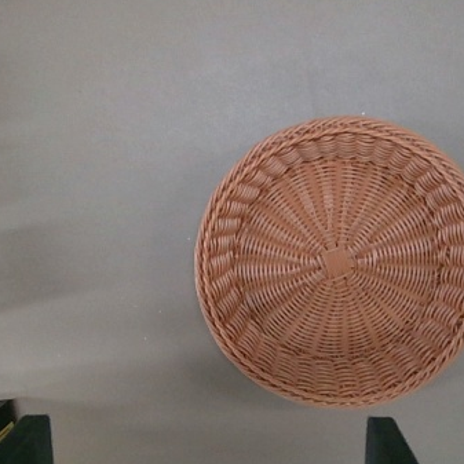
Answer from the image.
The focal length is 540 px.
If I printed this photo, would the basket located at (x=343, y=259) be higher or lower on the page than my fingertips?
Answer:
higher
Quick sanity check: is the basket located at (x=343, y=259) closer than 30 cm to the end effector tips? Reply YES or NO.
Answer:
NO
